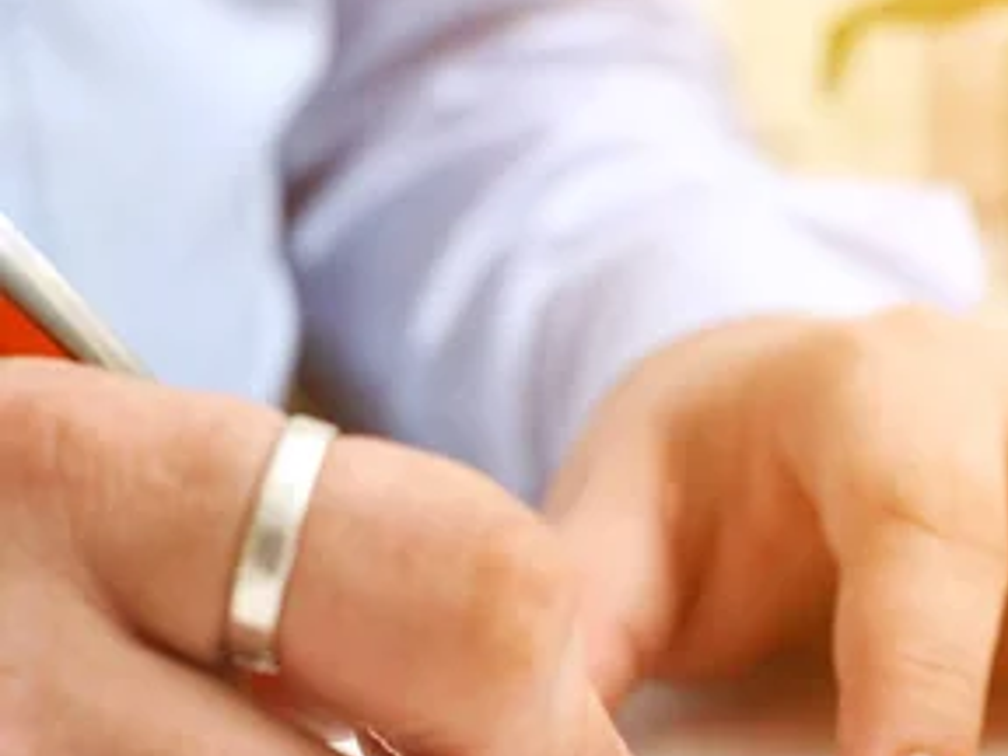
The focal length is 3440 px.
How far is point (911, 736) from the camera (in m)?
0.34
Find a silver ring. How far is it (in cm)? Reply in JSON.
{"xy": [274, 544], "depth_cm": 26.3}
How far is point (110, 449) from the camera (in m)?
0.26
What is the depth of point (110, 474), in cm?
26.4
